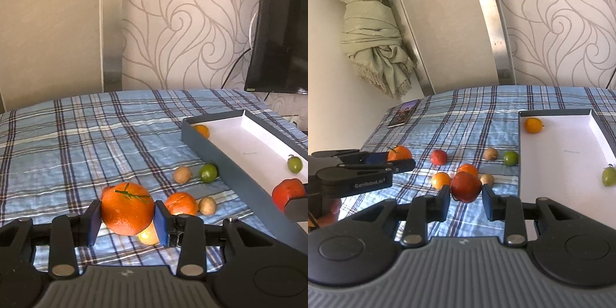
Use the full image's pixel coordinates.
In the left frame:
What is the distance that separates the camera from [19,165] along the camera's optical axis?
0.302 metres

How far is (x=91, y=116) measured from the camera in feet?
1.418

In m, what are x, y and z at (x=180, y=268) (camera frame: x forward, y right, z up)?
(0.063, 0.010, -0.037)

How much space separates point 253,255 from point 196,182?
9.84 inches

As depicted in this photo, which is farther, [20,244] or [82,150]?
[82,150]

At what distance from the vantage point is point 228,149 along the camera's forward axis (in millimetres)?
381

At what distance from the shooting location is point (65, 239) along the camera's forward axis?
7.6 centimetres

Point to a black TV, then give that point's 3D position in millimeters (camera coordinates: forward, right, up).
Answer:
(294, 47), at (683, 601, 431)

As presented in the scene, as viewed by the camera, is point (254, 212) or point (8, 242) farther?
point (254, 212)

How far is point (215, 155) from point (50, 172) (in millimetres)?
249

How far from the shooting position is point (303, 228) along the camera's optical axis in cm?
24.3

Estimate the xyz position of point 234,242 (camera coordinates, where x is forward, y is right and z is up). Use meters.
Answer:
(0.077, 0.033, -0.034)

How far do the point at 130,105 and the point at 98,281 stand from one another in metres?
0.448

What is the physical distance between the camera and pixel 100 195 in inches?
10.88

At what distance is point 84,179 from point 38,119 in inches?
8.11

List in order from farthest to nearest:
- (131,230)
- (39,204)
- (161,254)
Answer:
(39,204) → (161,254) → (131,230)

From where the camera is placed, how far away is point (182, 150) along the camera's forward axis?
374 mm

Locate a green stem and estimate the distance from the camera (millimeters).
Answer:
[131,195], 138 millimeters

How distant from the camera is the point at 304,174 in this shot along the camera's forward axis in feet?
1.091
